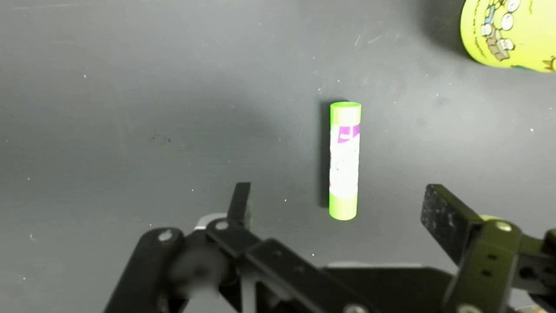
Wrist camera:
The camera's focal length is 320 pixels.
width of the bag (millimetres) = no bag in this image
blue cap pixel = can't see any blue cap
